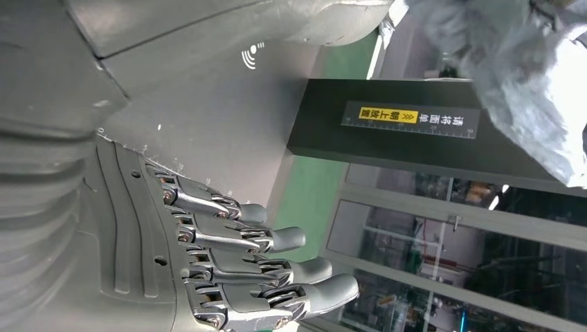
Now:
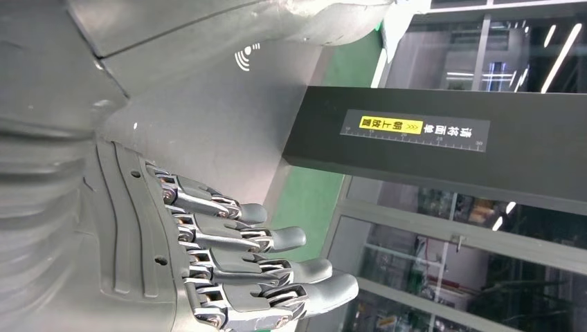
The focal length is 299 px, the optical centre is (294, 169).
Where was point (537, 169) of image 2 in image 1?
[522, 154]
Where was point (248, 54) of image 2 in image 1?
[253, 53]
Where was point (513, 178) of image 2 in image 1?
[501, 162]
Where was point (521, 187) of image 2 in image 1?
[507, 170]
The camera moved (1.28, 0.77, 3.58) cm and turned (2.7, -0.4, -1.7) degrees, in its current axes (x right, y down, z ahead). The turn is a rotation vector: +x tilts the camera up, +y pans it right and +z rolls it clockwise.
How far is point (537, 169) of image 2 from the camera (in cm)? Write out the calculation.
Same point in image 1: (522, 154)
Lens distortion: small
Corrected for the turn = (522, 154) rotated by (-2.7, 0.4, 1.7) degrees = (525, 175)
Disparity in x = 525 - 537 = -12 px
Pixels from centre = 525 - 294 = 231 px
Depth = (focal length * move right - pixels from centre * move ahead) / disparity = (299 * 1.28 - 231 * 3.58) / (-12) = (382.72 - 826.98) / (-12) = -444.26 / (-12) = 37.0 cm
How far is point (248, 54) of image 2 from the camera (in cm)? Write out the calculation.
Same point in image 1: (253, 53)
Lens distortion: small
Corrected for the turn = (253, 53) rotated by (-2.7, 0.4, 1.7) degrees = (259, 68)
Disparity in y = 68 - 54 = 14 px
Pixels from centre = 68 - 169 = -101 px
Depth = (focal length * move down - pixels from centre * move ahead) / disparity = (299 * 0.77 - (-101) * 3.58) / 14 = (230.23 - (-361.58)) / 14 = 591.81 / 14 = 42.3 cm
